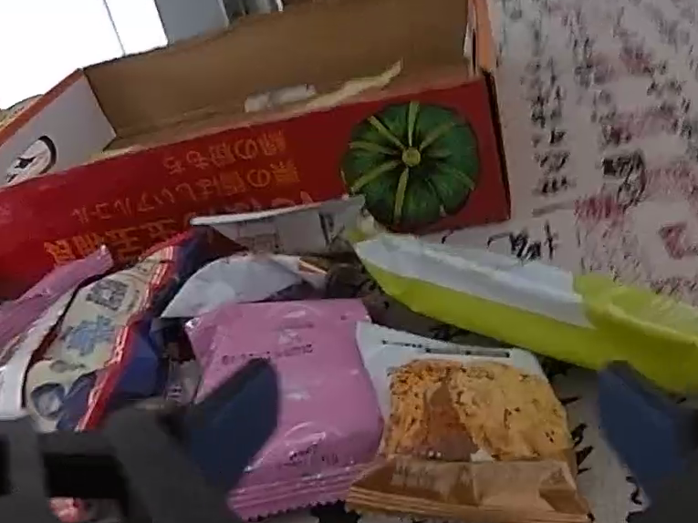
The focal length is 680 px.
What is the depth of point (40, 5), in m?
2.57
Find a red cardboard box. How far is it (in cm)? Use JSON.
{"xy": [219, 192], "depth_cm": 28.8}
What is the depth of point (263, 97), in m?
0.50
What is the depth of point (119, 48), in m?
2.71
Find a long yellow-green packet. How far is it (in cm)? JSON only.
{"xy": [583, 310], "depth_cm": 18.5}
